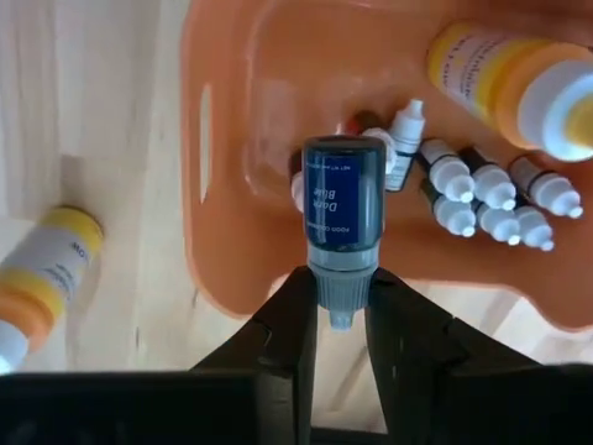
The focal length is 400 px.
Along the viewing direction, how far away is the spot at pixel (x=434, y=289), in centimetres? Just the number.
27.5
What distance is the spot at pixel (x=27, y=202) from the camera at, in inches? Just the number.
8.8
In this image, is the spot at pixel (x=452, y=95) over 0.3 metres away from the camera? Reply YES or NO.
NO
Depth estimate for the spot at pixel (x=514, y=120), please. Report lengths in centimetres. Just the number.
11.8
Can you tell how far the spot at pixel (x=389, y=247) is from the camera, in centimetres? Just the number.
21.7
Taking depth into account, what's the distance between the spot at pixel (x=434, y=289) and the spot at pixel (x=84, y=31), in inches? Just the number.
9.8
